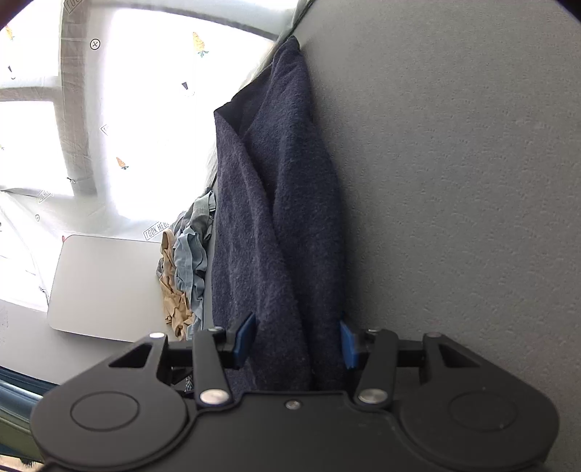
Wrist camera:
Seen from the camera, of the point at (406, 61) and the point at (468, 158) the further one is the point at (406, 61).
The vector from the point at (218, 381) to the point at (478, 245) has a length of 11.0cm.
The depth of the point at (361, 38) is 19.5cm.
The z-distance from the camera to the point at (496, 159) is 9.0cm.
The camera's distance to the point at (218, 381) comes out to 6.3cm.
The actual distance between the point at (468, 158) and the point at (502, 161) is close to 1.9cm.
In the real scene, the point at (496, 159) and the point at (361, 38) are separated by 19.7cm, point to point.
